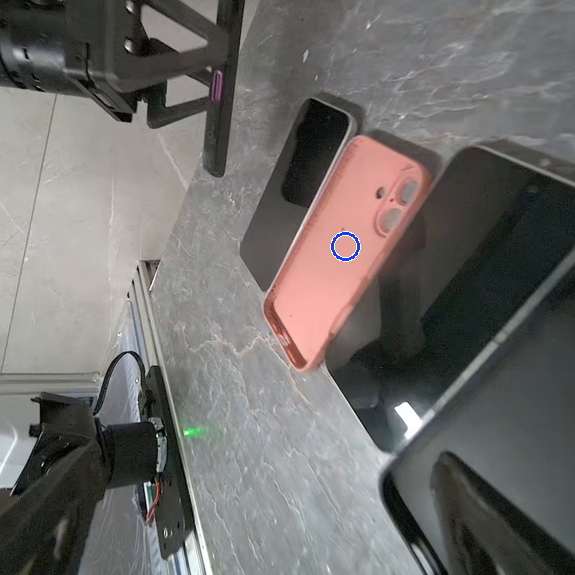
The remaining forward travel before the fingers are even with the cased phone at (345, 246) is 6.0 in.
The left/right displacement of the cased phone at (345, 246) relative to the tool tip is 2.3 in right.
